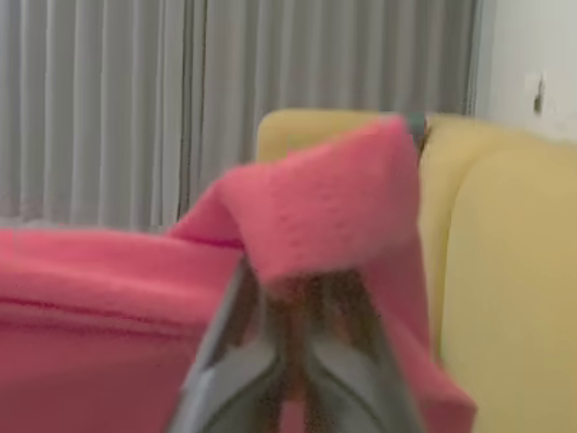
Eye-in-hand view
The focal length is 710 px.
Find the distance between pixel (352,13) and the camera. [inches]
136.6 inches

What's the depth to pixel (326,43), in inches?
138.0 inches

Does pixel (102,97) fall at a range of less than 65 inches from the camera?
no

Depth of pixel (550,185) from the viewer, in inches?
31.9 inches

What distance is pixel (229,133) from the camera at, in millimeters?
3629 millimeters

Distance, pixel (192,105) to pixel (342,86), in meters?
0.777 meters

